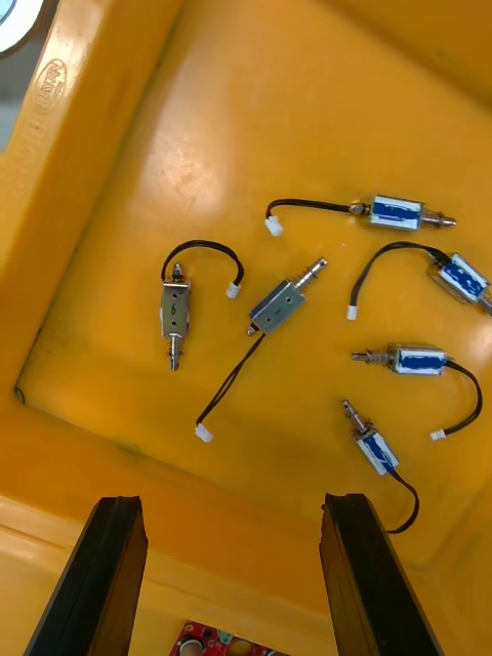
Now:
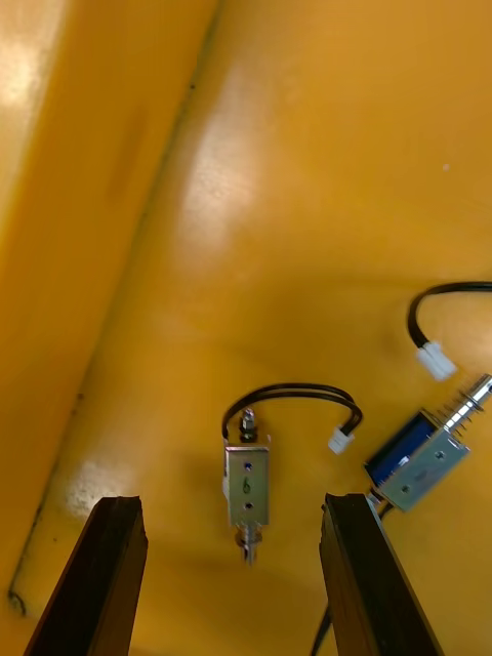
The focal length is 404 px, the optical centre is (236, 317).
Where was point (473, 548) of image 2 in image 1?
[316, 376]
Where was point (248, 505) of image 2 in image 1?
[173, 323]
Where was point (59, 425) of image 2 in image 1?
[60, 268]
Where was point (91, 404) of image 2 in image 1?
[81, 259]
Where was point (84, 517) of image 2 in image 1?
[69, 337]
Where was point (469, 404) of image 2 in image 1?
[310, 273]
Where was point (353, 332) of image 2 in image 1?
[246, 226]
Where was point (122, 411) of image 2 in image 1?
[100, 266]
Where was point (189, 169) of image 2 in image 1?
[152, 115]
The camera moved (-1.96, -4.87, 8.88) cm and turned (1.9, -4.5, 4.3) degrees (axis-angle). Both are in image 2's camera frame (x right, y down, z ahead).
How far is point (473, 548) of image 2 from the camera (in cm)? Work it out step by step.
Match in image 1: (316, 376)
Lens distortion: small
Without the rotation = (316, 376) rotated by (-1.9, 4.5, -4.3) degrees = (355, 383)
Shift in y = 383 - 548 = -165 px
Pixels from centre = 383 - 317 = 66 px
Depth = (focal length * move down - pixels from centre * move ahead) / shift = (404 * (-4.87) - 66 * 8.88) / (-165) = (-1967.48 - 586.08) / (-165) = -2553.56 / (-165) = 15.5 cm
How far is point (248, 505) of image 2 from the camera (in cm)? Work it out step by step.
Match in image 1: (173, 323)
Lens distortion: small
Without the rotation = (173, 323) rotated by (-1.9, 4.5, -4.3) degrees = (206, 340)
Shift in y = 340 - 505 = -165 px
Pixels from centre = 340 - 317 = 23 px
Depth = (focal length * move down - pixels from centre * move ahead) / shift = (404 * (-4.87) - 23 * 8.88) / (-165) = (-1967.48 - 204.24) / (-165) = -2171.72 / (-165) = 13.2 cm
